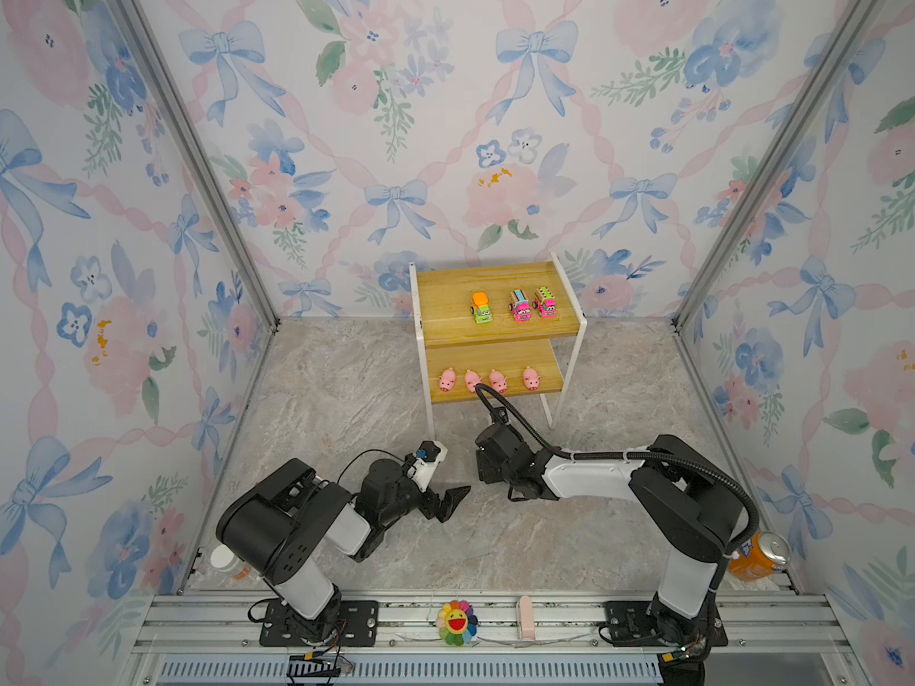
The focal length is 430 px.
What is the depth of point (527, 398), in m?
1.06
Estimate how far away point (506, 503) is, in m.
0.90
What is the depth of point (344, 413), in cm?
103.6
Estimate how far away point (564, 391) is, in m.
0.88
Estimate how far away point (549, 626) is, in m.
0.77
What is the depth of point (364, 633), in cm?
74.5
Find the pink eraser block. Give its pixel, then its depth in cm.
(527, 627), 72.7 cm
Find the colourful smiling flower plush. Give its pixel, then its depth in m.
(457, 621), 0.756 m
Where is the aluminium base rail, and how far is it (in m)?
(568, 649), 0.737 m
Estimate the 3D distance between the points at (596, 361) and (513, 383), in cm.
36.7
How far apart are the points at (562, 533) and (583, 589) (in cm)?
10.4
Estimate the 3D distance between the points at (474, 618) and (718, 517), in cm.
47.2
